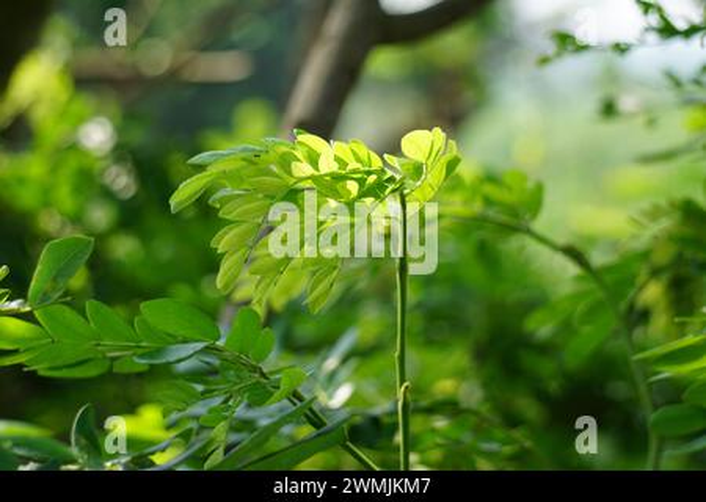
The sprig of leaves seen at (289,182) — depth?
About 79 cm
What is the distance between the camera and the plant stem seen at (402,345)?
About 80 cm
Estimate depth: point (35,341).
About 80 cm
Could you tell me how far apart the plant stem seen at (402,345) and the sprig of leaves seen at (289,182) really are?
About 10 cm
From the camera, how far is point (280,159)?
About 79 cm
